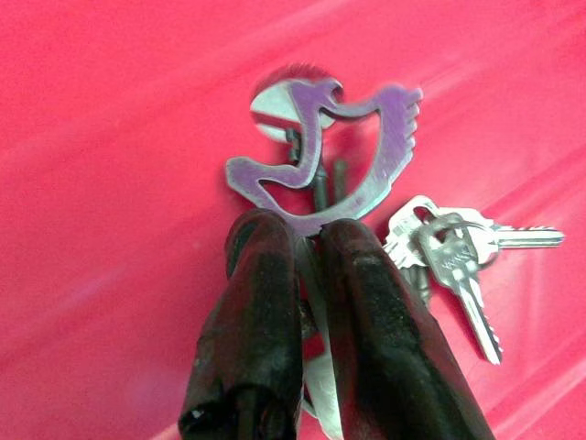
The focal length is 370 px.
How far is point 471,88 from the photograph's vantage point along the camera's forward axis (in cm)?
13.8

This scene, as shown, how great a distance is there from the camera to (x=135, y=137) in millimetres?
116

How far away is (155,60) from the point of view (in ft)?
0.39

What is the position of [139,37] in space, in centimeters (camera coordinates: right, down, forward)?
(-4.9, -5.7, 12.0)

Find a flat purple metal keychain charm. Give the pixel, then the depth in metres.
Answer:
(365, 174), 0.121 metres

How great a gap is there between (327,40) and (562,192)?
9.9 centimetres

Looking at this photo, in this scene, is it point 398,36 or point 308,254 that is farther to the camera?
point 398,36

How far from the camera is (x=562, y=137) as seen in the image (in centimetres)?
13.5

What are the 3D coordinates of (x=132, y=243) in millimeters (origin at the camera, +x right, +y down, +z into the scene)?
(-49, 9, 113)

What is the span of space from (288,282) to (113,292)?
0.07 meters

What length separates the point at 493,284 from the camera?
12.3cm

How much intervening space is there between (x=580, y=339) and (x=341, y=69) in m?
0.12

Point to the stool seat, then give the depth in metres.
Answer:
(274, 109), 0.117 metres

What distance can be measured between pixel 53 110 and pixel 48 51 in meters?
0.02

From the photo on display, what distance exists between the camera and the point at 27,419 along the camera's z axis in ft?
0.33

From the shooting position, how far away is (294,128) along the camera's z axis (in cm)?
11.6

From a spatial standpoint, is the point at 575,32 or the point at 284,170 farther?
the point at 575,32

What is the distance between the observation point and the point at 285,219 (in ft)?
0.33

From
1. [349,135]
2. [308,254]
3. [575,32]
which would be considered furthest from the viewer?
[575,32]
